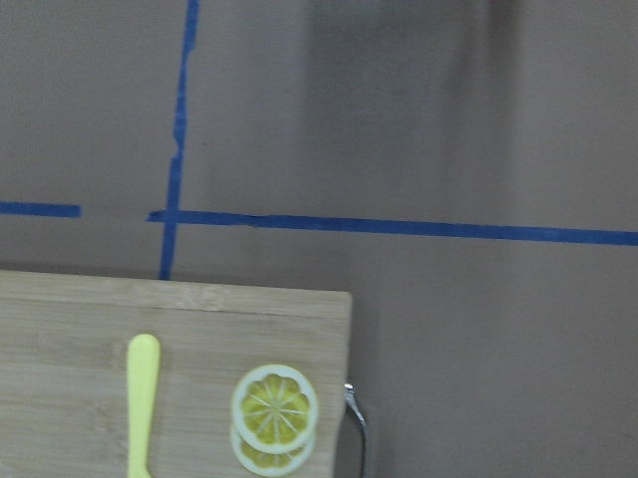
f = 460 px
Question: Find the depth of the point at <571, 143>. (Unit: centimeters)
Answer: 33.7 cm

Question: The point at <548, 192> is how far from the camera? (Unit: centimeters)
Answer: 33.5 cm

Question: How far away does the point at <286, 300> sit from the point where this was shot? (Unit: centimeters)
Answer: 32.6 cm

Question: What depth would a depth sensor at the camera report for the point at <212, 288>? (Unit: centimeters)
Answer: 33.0 cm

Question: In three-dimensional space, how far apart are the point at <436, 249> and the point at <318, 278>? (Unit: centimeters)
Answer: 8.9 cm

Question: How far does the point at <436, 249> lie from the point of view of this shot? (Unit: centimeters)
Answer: 33.8 cm

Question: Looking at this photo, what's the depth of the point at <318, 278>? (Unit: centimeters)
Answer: 34.1 cm

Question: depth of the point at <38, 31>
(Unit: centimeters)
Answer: 36.8 cm

